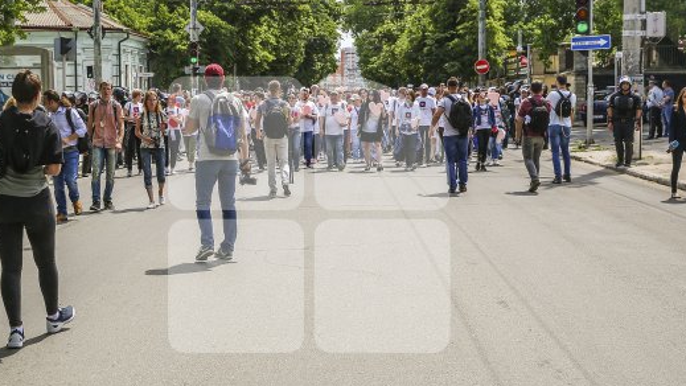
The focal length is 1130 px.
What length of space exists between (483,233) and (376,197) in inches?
170

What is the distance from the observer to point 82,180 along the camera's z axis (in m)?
22.1

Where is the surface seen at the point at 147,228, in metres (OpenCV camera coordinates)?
(-2.32, 0.41, 13.35)

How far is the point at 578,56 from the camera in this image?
59.5 metres

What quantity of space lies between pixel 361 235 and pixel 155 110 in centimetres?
499

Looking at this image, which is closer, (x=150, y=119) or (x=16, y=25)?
(x=150, y=119)

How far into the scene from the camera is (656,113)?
32517 millimetres

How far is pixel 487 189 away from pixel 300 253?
26.0 feet

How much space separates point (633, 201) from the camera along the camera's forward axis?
54.4ft

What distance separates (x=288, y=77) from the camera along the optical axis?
78.5 meters

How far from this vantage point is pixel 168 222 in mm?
13930

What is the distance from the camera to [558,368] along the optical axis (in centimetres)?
628

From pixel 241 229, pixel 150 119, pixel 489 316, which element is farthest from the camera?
pixel 150 119

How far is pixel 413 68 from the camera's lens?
62.3m

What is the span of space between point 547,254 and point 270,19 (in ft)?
205

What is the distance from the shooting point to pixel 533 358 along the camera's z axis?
21.3 ft

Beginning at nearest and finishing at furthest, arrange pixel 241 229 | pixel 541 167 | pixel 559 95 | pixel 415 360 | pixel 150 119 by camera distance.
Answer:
pixel 415 360, pixel 241 229, pixel 150 119, pixel 559 95, pixel 541 167

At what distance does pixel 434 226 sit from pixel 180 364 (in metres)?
7.13

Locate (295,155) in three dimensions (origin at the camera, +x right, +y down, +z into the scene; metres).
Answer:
(-0.94, -0.74, 22.33)

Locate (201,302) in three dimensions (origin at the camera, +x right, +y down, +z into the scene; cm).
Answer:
(-104, 80, 829)

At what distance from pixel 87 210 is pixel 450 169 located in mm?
5460

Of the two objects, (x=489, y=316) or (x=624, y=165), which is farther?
(x=624, y=165)

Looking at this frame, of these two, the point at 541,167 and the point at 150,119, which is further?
the point at 541,167
